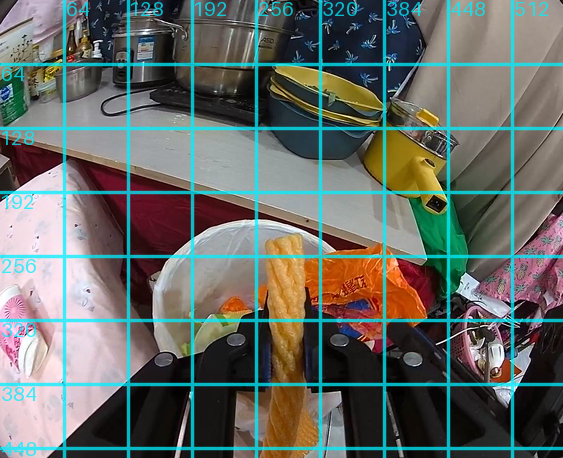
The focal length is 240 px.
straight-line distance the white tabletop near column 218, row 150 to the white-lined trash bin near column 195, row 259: 20.1 cm
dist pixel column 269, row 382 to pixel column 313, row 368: 1.6 cm
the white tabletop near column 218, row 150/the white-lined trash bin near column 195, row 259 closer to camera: The white-lined trash bin
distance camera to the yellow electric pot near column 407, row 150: 38.3 cm
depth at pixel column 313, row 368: 6.9 cm
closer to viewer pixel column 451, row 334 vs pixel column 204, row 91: Pixel column 204, row 91
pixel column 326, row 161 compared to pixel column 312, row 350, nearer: Pixel column 312, row 350
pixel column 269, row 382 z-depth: 6.8 cm
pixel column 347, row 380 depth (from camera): 5.9 cm
